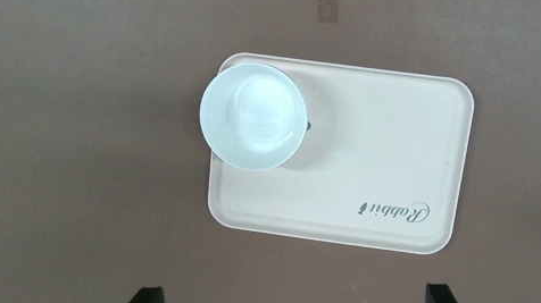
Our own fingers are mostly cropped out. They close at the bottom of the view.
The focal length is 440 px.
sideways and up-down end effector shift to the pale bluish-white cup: Left: 74mm and up: 37mm
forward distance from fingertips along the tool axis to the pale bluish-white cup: 368mm
